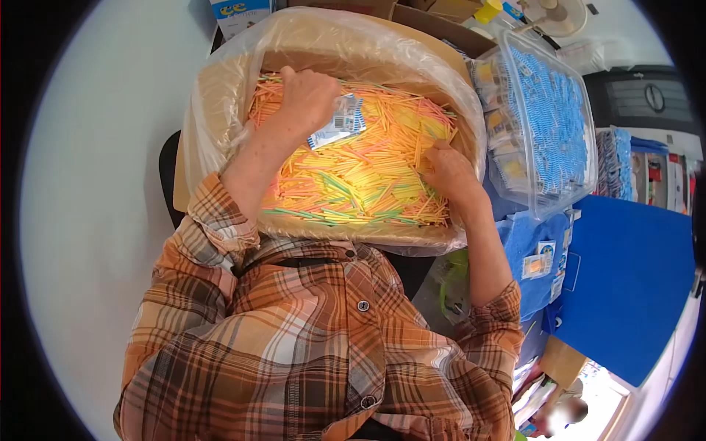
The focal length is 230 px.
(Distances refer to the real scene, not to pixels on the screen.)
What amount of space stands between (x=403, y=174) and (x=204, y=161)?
0.327 meters

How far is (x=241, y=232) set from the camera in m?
0.219

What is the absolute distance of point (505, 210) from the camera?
44.3 cm

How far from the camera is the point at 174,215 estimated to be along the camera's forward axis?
0.284 metres

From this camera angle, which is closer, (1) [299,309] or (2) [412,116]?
(1) [299,309]

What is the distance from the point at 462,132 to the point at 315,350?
40.6cm

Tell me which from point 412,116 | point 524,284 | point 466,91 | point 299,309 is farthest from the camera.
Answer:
point 524,284

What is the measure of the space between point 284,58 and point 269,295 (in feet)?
1.034

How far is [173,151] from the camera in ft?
0.819

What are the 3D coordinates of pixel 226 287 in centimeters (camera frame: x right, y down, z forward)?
(-14.5, 6.6, 19.3)

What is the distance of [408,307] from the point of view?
0.273m

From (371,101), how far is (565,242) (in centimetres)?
71.4

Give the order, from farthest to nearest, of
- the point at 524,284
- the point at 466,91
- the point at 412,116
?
the point at 524,284 → the point at 412,116 → the point at 466,91

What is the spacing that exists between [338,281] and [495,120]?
377mm

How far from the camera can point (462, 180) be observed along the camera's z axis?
308 millimetres

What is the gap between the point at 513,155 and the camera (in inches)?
13.89

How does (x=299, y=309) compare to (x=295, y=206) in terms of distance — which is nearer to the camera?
(x=299, y=309)

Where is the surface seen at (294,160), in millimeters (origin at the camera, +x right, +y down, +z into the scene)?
(-116, -100, 341)

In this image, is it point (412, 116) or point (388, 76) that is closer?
point (388, 76)

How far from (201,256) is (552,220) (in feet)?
2.435

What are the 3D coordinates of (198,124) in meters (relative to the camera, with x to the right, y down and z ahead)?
(-0.232, -0.136, 0.225)

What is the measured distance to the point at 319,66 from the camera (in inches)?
10.78

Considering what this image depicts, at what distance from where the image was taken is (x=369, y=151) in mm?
375
